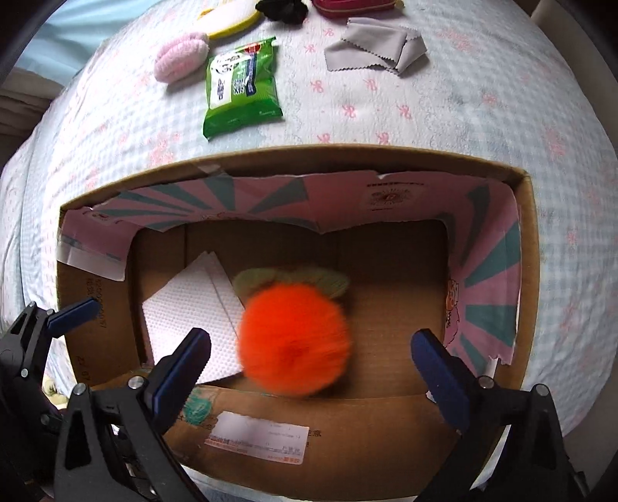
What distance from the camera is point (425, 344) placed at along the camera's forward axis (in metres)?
0.093

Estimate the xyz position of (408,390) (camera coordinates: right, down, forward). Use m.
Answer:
(0.078, 0.100, 0.155)

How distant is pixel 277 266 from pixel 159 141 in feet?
0.636

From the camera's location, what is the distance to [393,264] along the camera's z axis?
0.156m

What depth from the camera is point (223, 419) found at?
13.1 centimetres

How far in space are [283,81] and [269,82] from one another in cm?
1.4

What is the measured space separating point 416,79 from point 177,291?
0.939 ft

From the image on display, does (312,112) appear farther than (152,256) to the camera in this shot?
No

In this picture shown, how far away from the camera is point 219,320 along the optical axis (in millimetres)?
179

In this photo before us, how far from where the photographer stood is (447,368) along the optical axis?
0.073 m

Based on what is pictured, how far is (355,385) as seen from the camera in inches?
6.38

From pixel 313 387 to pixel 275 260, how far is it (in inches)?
3.62

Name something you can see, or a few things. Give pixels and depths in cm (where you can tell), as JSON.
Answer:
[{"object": "grey cloth", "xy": [376, 46]}, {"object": "pink plush", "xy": [179, 60]}, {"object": "blurred orange pom-pom", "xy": [295, 340], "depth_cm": 12.0}, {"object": "green wipes pack", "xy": [241, 87], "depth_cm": 15.5}, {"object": "bedspread", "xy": [482, 97]}]

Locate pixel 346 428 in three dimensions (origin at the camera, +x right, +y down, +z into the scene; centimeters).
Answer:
(2.4, 10.6, 12.4)

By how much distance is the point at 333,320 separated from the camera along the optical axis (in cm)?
13.0

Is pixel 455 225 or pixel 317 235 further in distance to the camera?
pixel 317 235

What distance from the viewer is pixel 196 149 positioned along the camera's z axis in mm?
186
